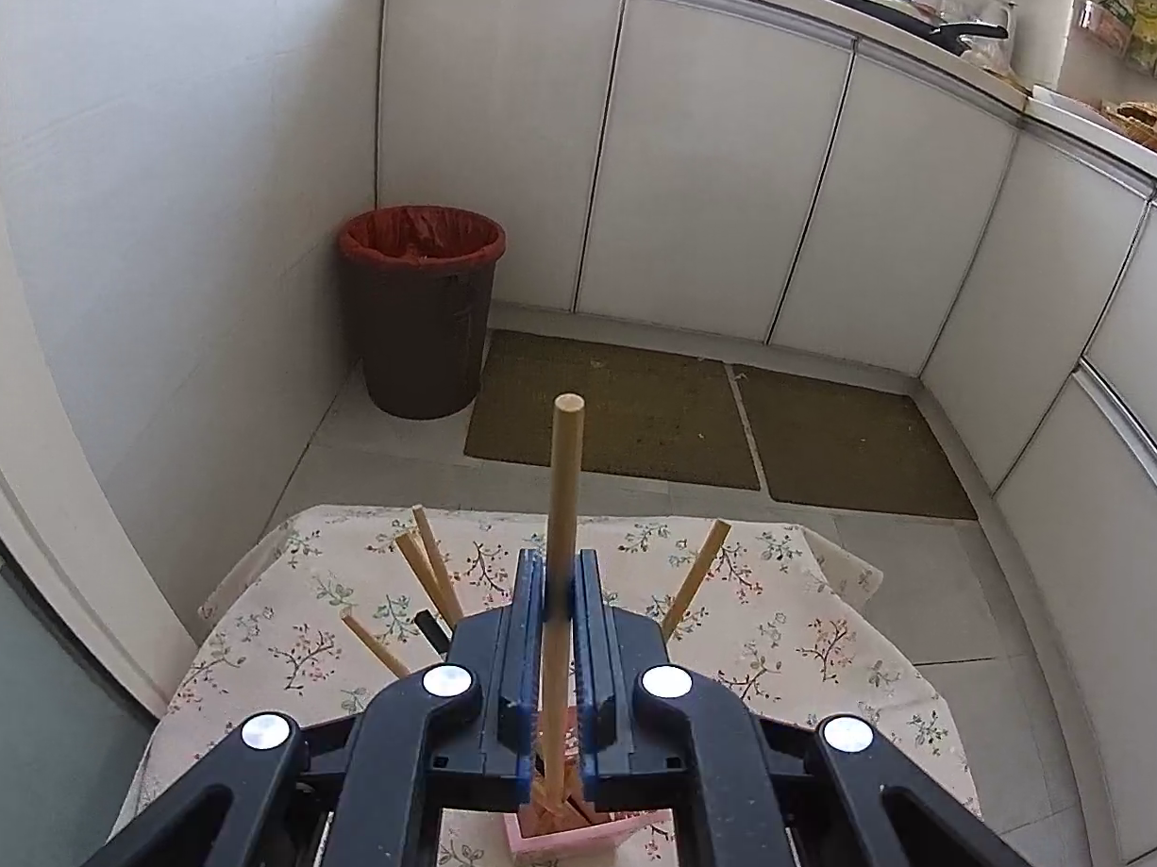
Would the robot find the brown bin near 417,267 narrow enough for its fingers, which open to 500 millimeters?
Yep.
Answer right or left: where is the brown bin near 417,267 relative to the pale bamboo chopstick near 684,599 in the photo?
Left.
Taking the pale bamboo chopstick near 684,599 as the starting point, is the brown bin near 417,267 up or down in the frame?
Up.
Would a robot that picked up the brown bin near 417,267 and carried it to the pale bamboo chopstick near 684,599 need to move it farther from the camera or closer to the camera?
Closer.
